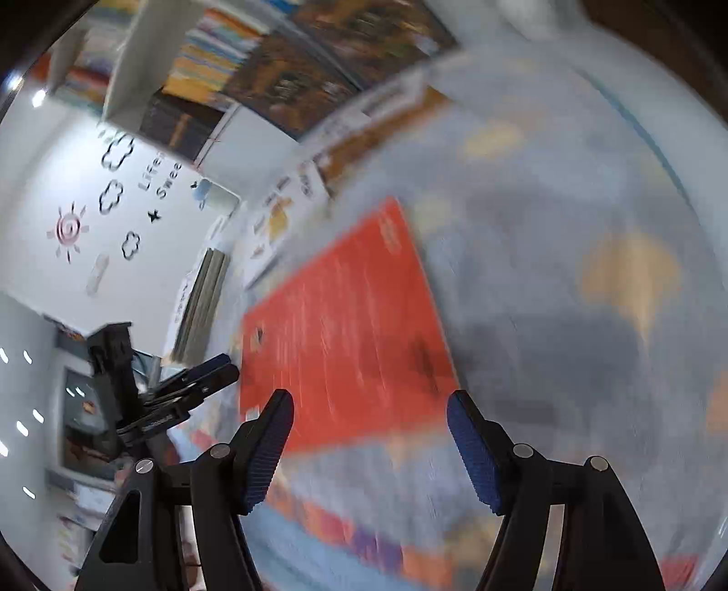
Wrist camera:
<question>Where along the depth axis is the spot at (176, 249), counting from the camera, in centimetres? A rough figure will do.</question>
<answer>150 cm</answer>
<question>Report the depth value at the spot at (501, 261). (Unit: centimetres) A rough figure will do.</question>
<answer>14 cm</answer>
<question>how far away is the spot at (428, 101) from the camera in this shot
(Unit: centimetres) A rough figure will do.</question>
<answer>23 cm</answer>
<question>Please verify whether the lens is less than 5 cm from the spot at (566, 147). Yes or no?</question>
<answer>no</answer>
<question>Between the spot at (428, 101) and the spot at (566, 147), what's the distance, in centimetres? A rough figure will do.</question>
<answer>18 cm</answer>
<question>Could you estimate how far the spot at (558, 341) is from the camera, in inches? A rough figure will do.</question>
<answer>4 in</answer>
